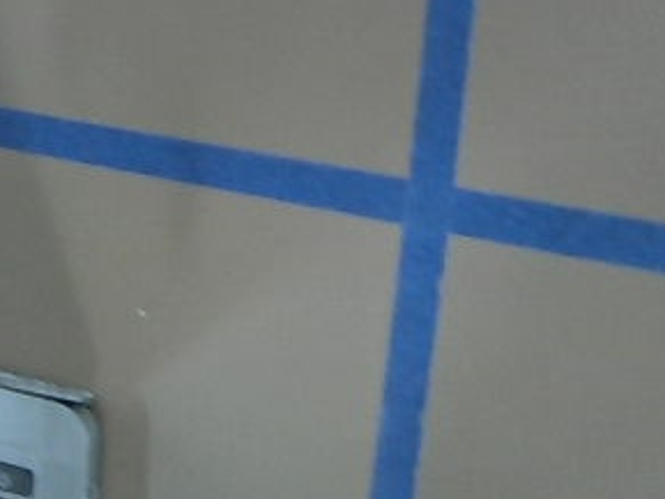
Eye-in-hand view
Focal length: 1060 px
**Question:** Pixel (109,247) — depth, in centimetres? Answer in JSON.
**Answer:** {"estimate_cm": 25.4}

**Question:** Estimate how far pixel (417,380) lies from pixel (604,352) in the physical scene. (Unit: centimetres) Answer in JSON.
**Answer:** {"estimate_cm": 4.0}

**Question:** What distance is there between pixel (353,369) and pixel (109,247), in centimetres? Answer in JSON.
**Answer:** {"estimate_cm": 6.6}

**Question:** How far from the camera would you say pixel (604,352) is, in centimetres? Answer in JSON.
**Answer:** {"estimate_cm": 21.8}

**Question:** Tell me the distance from the viewpoint to pixel (314,162). (Unit: centimetres) Answer in JSON.
**Answer:** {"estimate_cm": 23.2}

